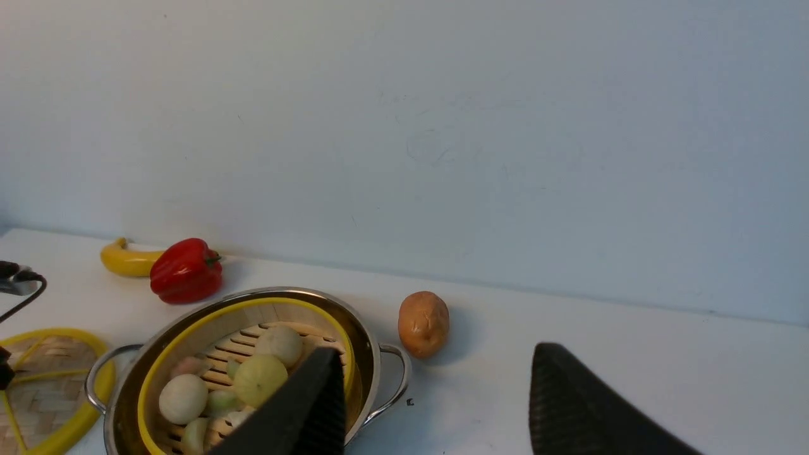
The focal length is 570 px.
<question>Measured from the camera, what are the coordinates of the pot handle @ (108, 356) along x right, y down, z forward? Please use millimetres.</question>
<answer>[-342, 131, 639]</answer>
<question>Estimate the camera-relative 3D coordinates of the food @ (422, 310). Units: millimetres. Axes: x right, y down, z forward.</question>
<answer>[7, 88, 689]</answer>
